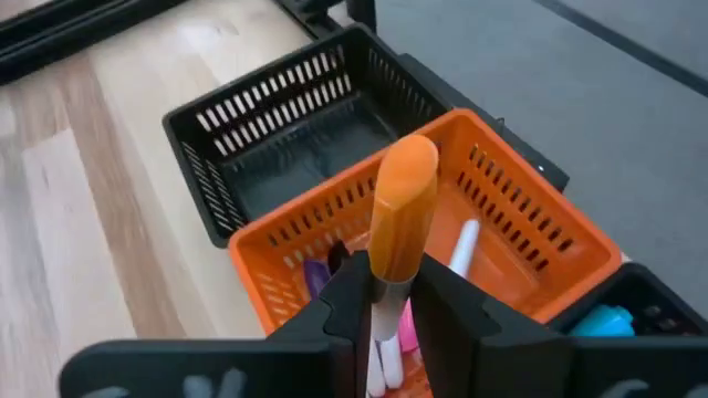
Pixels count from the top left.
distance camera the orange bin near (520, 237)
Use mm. 207 mm.
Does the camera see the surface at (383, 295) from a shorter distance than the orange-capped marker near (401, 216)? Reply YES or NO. NO.
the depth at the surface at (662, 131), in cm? 120.6 cm.
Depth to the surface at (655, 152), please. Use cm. 117.0 cm.
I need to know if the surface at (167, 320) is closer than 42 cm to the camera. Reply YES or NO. YES.
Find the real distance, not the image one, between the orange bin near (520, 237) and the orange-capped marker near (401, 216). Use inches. 6.4 in.
